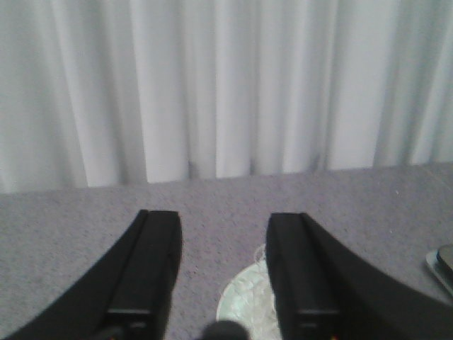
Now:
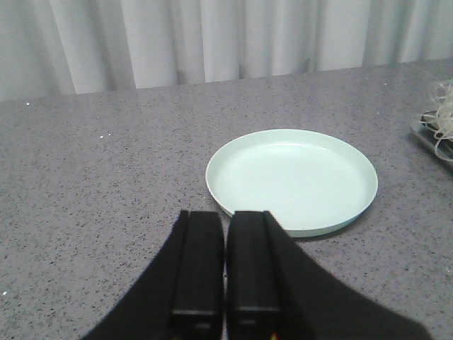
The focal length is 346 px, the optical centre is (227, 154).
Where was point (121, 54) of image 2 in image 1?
[136, 148]
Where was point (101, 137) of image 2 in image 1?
hidden
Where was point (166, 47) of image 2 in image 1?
[180, 144]
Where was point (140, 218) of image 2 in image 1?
out of view
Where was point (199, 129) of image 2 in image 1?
[208, 241]
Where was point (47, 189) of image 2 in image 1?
hidden
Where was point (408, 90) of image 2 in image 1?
[421, 201]
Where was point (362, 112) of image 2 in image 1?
[375, 228]
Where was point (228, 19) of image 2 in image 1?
[242, 122]
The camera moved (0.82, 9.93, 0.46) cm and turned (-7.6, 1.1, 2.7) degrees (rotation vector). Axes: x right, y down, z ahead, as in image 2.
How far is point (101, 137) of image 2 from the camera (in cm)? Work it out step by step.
Match in image 1: hidden, so can't triangulate
Depth by eye: about 52.3 cm
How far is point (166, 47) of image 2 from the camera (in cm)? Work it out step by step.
Match in image 1: (180, 144)
Lens distortion: small
Without the rotation = (180, 144) rotated by (7.6, -1.1, -2.7) degrees = (171, 100)
Shift in y = 100 - 47 = 53 px
Pixels from centre = 100 - 154 = -54 px
Depth = (focal length * move down - pixels from centre * move ahead) / shift = (346 * 9.93 - (-54) * 0.46) / 53 = (3435.78 - (-24.84)) / 53 = 3460.62 / 53 = 65.3 cm
